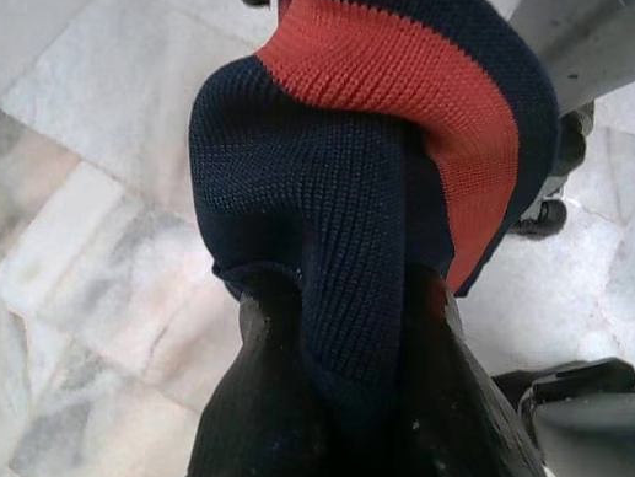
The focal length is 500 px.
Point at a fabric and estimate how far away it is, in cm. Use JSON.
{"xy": [380, 141], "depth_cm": 6.8}
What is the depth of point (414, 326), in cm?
6.9
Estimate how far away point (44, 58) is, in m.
0.902
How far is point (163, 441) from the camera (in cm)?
78.9
